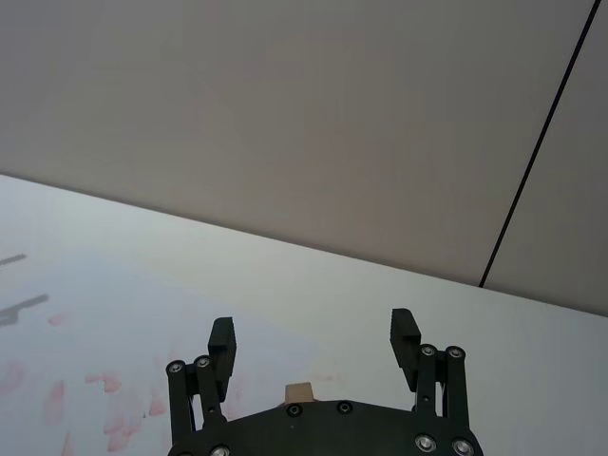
1. Roughly how far is the spot at pixel (x=254, y=119) from the spot at pixel (x=146, y=438) in the actual scene in cm? No need to be exact.
34
2. Which is the far one, the spot at pixel (x=200, y=176) or the spot at pixel (x=458, y=143)?
spot at pixel (x=200, y=176)
3. Depth to the spot at pixel (x=254, y=119), please. [cm] No need to be exact.
44
4. Depth check: is the spot at pixel (x=56, y=95) in front of the spot at pixel (x=479, y=37) from the camera's point of view? True or false?
False
5. distance camera the spot at pixel (x=381, y=204)
[cm] No need to be exact.
45
6. Please tell me the depth of the spot at pixel (x=146, y=438) as seen from the camera. [cm] No need to be exact.
27
7. How far do you reckon the spot at pixel (x=200, y=176) is from the spot at pixel (x=458, y=143) in cm? No need to be exact.
32
8. What's the spatial distance between the spot at pixel (x=56, y=95) and the spot at pixel (x=381, y=204) in cm? No need to be exact.
45
